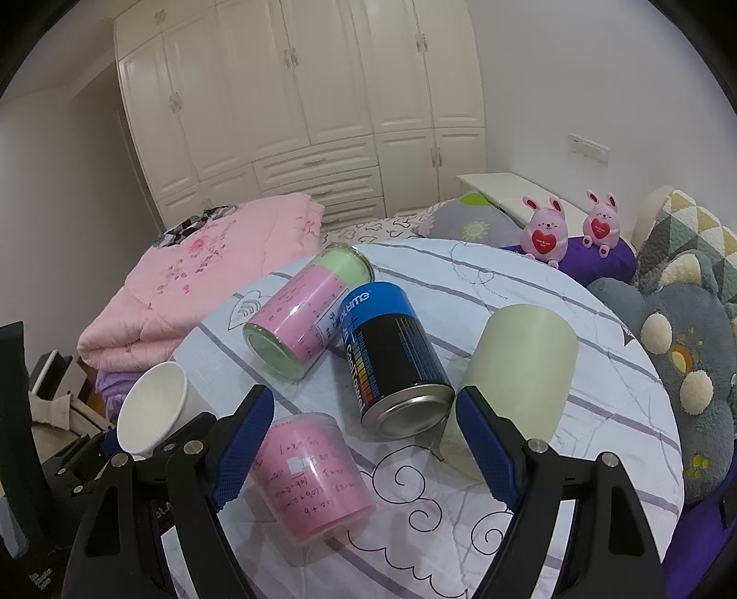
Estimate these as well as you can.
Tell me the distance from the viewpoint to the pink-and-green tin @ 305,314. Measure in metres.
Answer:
0.227 metres
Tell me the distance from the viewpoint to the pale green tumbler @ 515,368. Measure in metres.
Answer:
0.145 metres
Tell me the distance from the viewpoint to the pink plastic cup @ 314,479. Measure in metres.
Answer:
0.127 metres
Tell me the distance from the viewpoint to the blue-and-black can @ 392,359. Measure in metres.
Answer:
0.175 metres
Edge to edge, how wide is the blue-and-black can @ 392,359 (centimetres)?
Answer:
5.8 centimetres
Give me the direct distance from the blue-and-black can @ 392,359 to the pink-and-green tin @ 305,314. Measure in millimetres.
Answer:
88 millimetres
